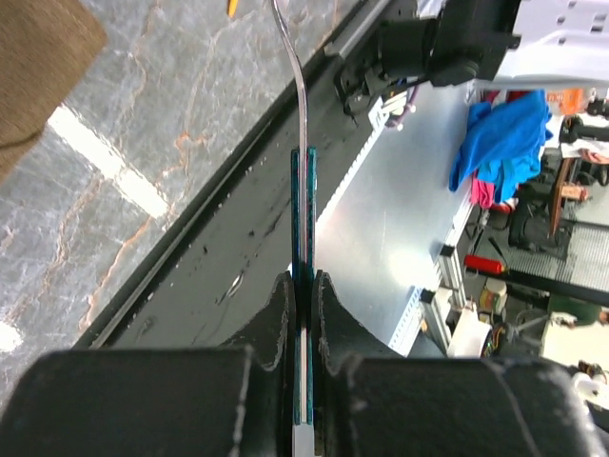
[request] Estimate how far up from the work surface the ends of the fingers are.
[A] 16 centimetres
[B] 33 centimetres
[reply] [A] 16 centimetres
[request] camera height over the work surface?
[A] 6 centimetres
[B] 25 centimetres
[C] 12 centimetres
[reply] [B] 25 centimetres
